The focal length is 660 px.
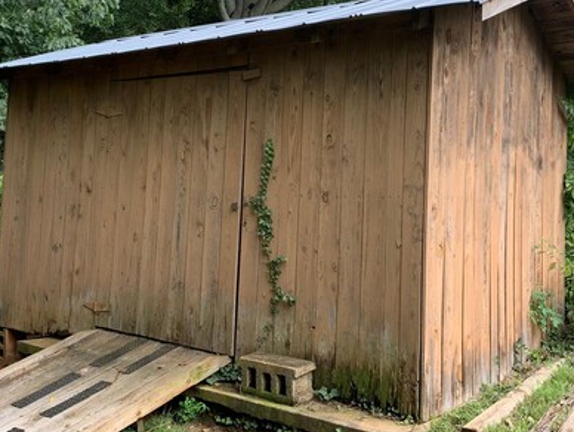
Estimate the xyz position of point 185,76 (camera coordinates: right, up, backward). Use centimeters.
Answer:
(-70, 96, -445)

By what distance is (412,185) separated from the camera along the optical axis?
3.58m

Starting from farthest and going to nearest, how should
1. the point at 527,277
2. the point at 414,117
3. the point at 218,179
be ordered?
the point at 527,277, the point at 218,179, the point at 414,117

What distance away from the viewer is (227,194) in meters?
4.23

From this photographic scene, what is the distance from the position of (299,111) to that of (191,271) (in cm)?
129

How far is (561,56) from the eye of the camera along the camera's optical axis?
5.55 metres

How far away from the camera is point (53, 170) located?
516 cm

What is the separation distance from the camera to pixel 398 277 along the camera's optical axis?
3.60 metres

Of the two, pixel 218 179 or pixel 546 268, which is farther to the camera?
pixel 546 268

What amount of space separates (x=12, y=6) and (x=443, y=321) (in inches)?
319

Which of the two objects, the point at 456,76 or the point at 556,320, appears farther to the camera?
the point at 556,320

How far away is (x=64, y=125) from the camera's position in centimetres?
510

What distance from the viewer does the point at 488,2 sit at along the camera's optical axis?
3434 millimetres

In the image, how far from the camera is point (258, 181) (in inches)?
162

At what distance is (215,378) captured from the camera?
4.16 metres

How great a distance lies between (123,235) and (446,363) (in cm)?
237

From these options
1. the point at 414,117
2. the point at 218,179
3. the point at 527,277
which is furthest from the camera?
the point at 527,277

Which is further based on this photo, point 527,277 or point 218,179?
point 527,277

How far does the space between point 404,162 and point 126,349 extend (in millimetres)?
2237

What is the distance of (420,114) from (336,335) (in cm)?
132

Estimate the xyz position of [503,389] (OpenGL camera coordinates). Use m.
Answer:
(1.37, -1.09, -4.33)

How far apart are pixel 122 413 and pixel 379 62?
2383 mm

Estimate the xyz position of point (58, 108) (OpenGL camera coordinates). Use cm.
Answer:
(-184, 86, -515)
